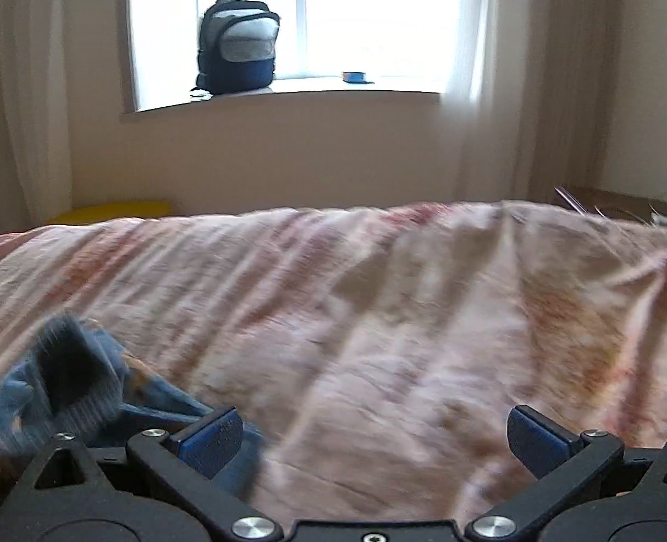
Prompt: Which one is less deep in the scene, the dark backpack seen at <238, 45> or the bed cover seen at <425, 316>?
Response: Closer: the bed cover

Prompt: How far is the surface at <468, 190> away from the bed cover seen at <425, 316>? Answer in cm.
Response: I'd say 127.9 cm.

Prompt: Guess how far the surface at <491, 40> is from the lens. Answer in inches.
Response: About 46.3 in from the camera.

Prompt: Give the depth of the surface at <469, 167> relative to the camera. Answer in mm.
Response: 1445 mm from the camera.

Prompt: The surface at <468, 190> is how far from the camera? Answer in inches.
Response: Looks like 58.3 in.

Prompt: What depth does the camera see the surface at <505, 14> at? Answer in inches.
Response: It's roughly 44.0 in from the lens.

